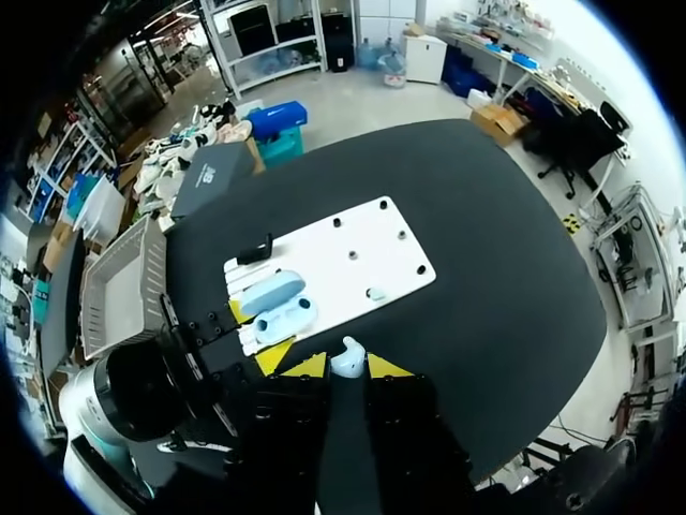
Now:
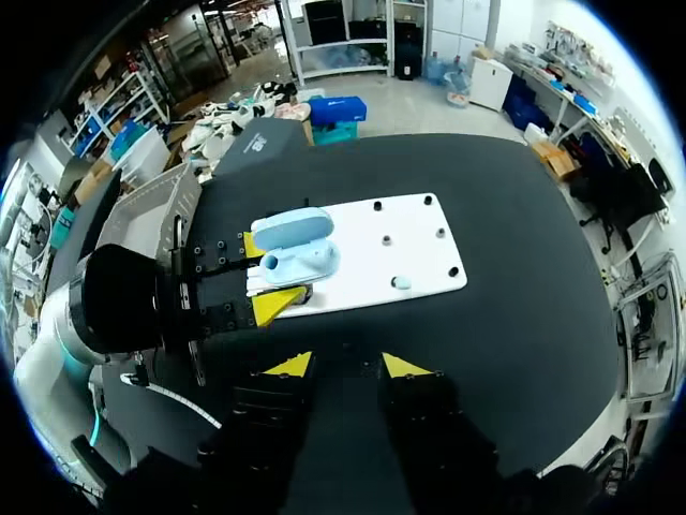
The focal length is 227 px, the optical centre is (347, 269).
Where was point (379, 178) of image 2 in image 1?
[333, 193]
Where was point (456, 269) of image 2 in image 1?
[423, 267]
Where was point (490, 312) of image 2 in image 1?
[463, 297]
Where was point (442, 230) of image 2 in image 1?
[402, 231]
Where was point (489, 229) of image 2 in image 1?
[447, 218]
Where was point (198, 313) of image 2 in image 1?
[212, 379]
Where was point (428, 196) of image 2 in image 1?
[382, 201]
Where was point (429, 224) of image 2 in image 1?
[389, 229]
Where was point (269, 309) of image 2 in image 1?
[272, 362]
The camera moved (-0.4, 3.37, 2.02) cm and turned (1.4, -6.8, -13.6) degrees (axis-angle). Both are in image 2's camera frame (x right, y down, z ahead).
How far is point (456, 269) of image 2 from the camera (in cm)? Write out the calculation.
Match in image 1: (423, 267)
Lens distortion: too large to triangulate
Depth by eye ~ 27.0 cm
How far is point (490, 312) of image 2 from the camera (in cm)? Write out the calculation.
Match in image 1: (463, 297)
Lens distortion: too large to triangulate
Depth by eye ~ 26.1 cm
